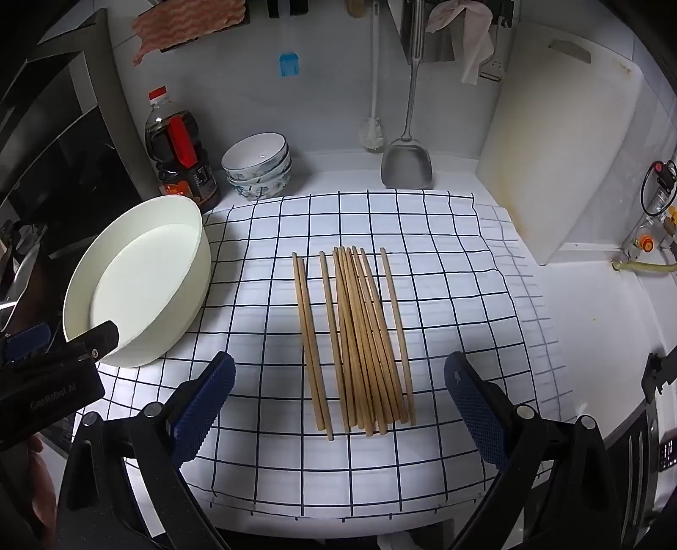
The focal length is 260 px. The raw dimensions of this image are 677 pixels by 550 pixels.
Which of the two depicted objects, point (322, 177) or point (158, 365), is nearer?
point (158, 365)

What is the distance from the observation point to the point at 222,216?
0.407 m

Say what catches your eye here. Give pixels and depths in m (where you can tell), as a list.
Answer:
- round white basin (186, 237): 0.367 m
- white brush (372, 131): 0.419 m
- white cutting board (559, 148)
- metal spatula (407, 167): 0.401 m
- red cap (158, 93)
- dark grid (444, 271): 0.345 m

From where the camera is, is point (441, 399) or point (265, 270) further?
point (265, 270)

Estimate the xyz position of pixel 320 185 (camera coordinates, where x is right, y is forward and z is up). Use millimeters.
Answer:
(-38, 470, 196)

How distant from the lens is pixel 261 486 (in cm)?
19.8

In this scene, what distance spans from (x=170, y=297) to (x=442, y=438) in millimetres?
324

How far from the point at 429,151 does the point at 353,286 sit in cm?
36.2

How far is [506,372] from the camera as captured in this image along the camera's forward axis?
260 mm

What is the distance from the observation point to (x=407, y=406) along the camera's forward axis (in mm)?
251

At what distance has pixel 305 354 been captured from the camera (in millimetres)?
286

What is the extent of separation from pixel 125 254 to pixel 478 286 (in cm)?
59.1

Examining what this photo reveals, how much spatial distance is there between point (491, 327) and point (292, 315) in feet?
0.842

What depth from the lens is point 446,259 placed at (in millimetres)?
357

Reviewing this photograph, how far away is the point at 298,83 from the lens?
345 mm

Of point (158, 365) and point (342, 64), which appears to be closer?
point (158, 365)

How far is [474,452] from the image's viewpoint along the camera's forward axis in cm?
21.1

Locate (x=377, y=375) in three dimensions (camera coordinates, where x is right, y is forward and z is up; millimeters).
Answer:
(41, 268, -93)
